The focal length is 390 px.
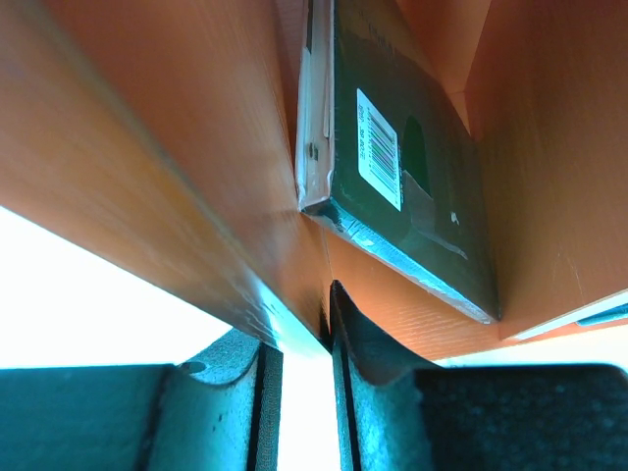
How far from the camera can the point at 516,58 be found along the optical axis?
0.238m

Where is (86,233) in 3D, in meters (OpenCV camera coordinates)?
(-0.035, -0.001, 0.058)

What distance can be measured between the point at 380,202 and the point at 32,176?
11.3 centimetres

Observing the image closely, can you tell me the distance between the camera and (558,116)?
197 mm

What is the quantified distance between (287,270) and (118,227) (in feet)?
0.160

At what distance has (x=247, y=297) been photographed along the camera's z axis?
0.083 m

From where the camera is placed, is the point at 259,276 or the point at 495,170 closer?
the point at 259,276

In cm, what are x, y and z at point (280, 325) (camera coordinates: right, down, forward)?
(-1.0, 2.2, 9.5)

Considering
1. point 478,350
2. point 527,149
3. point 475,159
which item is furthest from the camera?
point 475,159

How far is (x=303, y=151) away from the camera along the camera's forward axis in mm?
131

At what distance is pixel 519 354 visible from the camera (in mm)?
263

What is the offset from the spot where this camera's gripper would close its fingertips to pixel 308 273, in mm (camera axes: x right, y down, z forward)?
(-2, -7, -28)

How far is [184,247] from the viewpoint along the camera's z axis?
0.069 m

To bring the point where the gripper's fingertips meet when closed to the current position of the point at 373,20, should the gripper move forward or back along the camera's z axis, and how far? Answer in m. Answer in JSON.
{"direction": "forward", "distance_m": 0.036}

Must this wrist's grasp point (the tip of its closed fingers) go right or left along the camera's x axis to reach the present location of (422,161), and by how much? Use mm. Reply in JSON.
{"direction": "right", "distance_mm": 54}

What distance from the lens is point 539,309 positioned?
209mm

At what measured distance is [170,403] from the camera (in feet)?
0.107

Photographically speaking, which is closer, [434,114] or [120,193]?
[120,193]

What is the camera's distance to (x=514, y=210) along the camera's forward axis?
0.241 metres

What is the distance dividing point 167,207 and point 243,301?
0.029 m

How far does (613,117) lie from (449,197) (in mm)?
82

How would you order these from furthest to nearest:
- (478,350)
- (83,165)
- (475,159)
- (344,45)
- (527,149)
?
1. (475,159)
2. (478,350)
3. (527,149)
4. (344,45)
5. (83,165)

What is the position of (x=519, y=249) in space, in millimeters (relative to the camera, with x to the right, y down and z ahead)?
(123, 8, 234)

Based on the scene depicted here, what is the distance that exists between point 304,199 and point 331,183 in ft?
0.035

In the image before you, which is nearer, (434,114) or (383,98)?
(383,98)

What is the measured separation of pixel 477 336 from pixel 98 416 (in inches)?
10.83

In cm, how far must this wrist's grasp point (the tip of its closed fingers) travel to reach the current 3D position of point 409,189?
6.2
